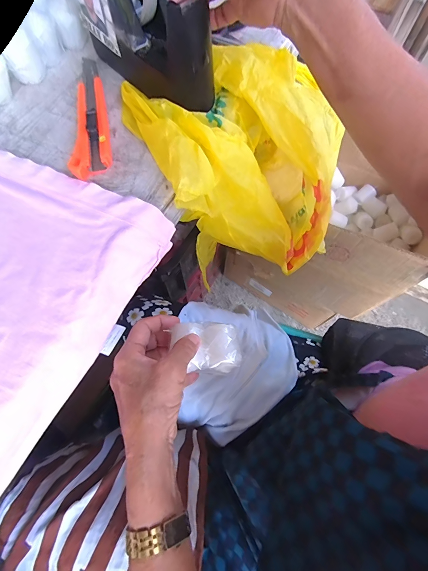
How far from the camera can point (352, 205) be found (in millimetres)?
720

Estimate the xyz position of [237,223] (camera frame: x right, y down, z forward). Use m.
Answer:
(0.029, -0.078, 0.373)

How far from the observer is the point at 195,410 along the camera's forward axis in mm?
418

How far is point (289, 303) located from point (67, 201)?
750 mm

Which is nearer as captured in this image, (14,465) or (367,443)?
(367,443)

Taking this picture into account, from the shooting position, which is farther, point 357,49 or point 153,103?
point 153,103

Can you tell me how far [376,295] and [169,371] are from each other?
0.53 m

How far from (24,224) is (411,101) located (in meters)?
0.35

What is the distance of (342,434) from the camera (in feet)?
0.69

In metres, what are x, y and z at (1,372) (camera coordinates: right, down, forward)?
(-0.174, 0.071, 0.241)

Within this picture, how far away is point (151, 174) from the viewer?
1.029 feet

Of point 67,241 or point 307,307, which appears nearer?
point 67,241

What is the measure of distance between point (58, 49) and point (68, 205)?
0.24 metres

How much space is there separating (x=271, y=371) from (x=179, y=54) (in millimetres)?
370

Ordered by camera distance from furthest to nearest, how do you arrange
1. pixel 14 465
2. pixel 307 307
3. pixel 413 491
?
pixel 307 307, pixel 14 465, pixel 413 491

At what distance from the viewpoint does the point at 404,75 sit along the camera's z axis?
22.4 cm

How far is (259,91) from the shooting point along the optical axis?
34.1 centimetres

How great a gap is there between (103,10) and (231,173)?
0.21m

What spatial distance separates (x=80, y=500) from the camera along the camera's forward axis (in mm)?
339

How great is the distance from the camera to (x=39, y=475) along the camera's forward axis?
1.222 feet

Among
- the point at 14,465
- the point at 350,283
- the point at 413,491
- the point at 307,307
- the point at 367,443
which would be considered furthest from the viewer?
the point at 307,307

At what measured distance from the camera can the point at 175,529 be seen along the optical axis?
209mm

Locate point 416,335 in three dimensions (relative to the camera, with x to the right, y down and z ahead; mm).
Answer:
(285, 70, 416)
